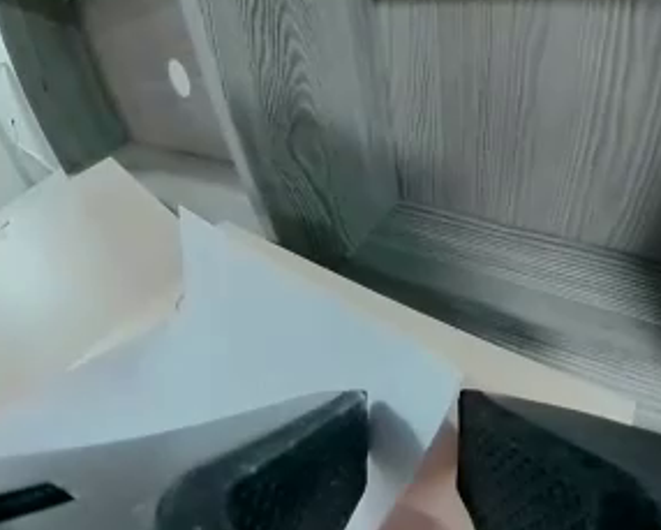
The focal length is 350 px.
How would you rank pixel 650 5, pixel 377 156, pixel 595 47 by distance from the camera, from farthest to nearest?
1. pixel 377 156
2. pixel 595 47
3. pixel 650 5

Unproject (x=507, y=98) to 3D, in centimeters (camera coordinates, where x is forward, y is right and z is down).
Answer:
(18.6, 11.0, -10.6)

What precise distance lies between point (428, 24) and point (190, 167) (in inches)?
14.98

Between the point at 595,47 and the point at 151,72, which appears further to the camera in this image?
the point at 151,72

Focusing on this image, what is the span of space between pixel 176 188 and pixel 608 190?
45.5 centimetres

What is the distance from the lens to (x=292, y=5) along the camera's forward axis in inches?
6.04

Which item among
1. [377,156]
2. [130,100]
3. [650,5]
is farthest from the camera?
[130,100]

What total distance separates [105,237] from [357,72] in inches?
10.87

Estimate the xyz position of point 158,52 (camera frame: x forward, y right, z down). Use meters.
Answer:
(0.396, -0.234, -0.263)

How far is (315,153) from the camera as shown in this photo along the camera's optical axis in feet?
0.67

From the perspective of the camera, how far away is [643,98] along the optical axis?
0.426ft

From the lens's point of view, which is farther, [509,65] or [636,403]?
[509,65]

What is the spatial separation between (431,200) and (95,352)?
288mm

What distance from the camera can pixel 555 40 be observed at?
14.4 cm

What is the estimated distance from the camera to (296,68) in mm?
172

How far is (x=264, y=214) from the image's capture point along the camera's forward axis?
0.19 metres

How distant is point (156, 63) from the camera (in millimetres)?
415

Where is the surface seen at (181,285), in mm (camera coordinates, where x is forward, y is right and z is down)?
(279, -119, 18)

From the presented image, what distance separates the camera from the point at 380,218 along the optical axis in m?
0.29

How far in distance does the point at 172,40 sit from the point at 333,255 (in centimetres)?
33.8

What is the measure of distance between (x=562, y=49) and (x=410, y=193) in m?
0.17

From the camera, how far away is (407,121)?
24.8 centimetres

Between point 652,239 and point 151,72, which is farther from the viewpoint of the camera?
point 151,72
